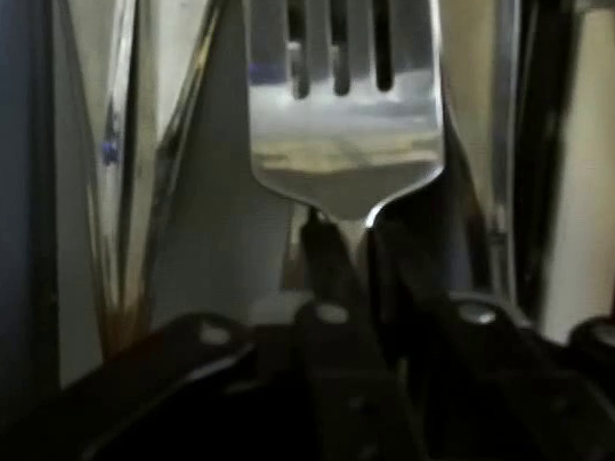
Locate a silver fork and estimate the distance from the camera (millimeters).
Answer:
[344, 135], 168 millimeters

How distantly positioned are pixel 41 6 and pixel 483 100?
10.6 centimetres

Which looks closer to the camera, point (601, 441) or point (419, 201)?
point (601, 441)

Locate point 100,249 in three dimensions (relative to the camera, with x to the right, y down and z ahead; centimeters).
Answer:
(-4.9, 0.5, 19.5)

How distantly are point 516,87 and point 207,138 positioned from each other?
72 millimetres

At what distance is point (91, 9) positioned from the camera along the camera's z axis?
7.49 inches

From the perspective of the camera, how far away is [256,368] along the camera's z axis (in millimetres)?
122

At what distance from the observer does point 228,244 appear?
0.207 metres

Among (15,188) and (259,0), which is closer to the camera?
(259,0)

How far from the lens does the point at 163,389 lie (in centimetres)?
10.6

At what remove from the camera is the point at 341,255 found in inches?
6.05

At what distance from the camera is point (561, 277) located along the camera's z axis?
0.641 feet

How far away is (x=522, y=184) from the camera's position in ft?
0.634

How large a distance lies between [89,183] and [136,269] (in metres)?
0.026

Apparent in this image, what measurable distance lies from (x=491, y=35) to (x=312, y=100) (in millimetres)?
42

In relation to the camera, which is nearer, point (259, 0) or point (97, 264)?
point (259, 0)

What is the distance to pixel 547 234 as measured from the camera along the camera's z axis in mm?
194

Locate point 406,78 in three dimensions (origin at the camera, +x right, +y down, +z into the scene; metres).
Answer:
(0.019, -0.030, 0.169)
